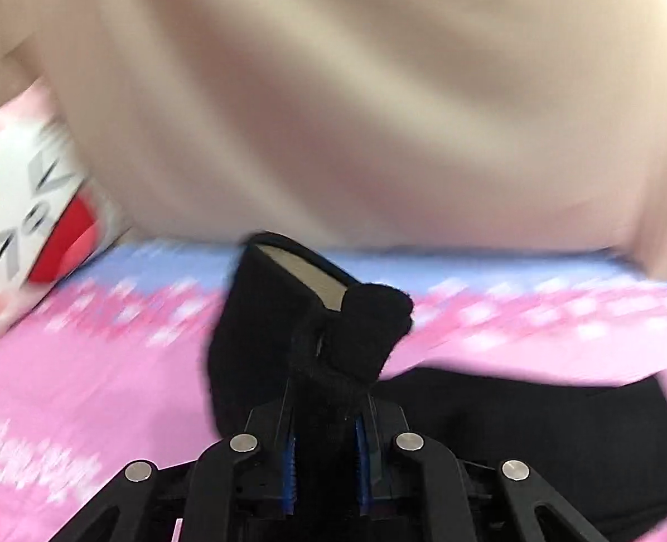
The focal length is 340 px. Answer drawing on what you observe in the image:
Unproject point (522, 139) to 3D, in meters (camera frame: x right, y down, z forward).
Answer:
(0.233, -0.166, 0.359)

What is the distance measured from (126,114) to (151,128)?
0.052 metres

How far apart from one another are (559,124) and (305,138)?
32.4cm

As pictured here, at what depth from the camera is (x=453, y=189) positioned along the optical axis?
0.413 meters

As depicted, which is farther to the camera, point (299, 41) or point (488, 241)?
point (488, 241)

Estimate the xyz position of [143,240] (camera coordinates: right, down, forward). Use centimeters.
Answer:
(-35.4, -6.2, 57.4)

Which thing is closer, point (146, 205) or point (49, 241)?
point (49, 241)

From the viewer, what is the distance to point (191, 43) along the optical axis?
33.0cm

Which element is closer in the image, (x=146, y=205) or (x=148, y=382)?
(x=148, y=382)

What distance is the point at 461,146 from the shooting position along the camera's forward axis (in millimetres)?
371

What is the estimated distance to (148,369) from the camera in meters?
0.335

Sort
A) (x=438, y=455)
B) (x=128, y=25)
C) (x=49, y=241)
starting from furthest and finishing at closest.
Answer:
(x=49, y=241), (x=128, y=25), (x=438, y=455)

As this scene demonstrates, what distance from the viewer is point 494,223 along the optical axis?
1.485 ft

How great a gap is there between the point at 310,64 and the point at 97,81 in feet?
1.106

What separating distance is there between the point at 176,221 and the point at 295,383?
0.514m

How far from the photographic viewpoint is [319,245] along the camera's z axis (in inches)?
21.18

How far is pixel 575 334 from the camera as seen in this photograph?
0.392 meters

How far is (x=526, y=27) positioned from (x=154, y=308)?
598 millimetres

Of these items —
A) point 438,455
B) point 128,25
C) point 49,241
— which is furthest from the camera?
point 49,241

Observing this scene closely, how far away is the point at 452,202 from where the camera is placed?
430 mm

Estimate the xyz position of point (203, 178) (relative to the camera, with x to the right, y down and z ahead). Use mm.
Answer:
(-186, -135, 462)

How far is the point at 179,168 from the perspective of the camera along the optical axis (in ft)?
1.486

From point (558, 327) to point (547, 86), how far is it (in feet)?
1.054
